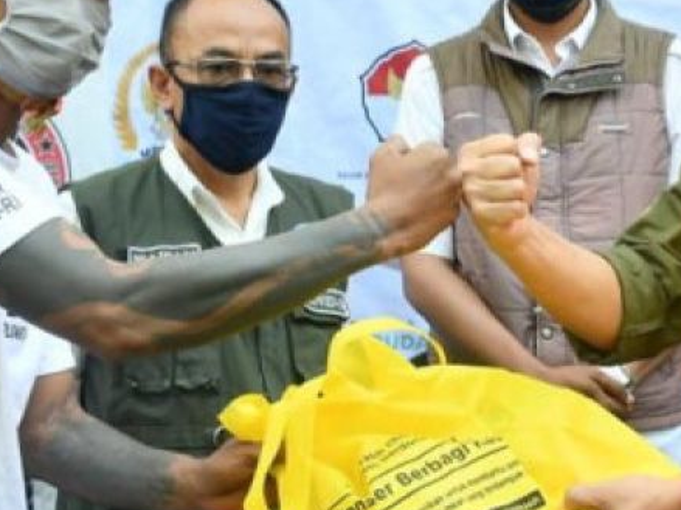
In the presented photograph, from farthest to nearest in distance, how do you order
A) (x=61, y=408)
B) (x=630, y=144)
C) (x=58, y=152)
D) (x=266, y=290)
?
1. (x=58, y=152)
2. (x=630, y=144)
3. (x=61, y=408)
4. (x=266, y=290)

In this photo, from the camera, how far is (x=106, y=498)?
2.60 metres

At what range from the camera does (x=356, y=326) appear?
231cm

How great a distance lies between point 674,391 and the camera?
11.8ft

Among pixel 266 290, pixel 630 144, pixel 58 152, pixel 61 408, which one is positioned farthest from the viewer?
pixel 58 152

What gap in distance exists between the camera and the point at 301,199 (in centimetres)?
321

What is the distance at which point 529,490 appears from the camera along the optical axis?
2.15 m

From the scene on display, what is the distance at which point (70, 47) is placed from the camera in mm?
2309

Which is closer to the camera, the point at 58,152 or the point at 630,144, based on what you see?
the point at 630,144

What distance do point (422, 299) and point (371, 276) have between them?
72 cm

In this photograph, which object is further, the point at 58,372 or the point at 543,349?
the point at 543,349

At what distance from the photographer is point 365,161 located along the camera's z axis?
4.34 metres

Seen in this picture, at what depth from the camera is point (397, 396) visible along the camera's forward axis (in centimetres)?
227

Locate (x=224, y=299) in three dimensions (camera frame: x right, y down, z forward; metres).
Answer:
(-0.15, 0.06, 2.19)

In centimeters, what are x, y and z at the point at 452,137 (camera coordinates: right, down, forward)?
(24, -25, 361)

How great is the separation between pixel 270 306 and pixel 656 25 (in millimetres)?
2541

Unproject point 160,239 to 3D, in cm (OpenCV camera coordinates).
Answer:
(-31, -3, 303)

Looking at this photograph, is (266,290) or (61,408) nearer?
(266,290)

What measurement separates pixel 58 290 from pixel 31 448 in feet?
1.98

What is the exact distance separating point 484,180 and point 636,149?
125 cm

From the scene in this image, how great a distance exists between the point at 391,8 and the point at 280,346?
1.55 meters

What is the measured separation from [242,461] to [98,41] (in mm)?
627

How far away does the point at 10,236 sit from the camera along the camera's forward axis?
2104mm
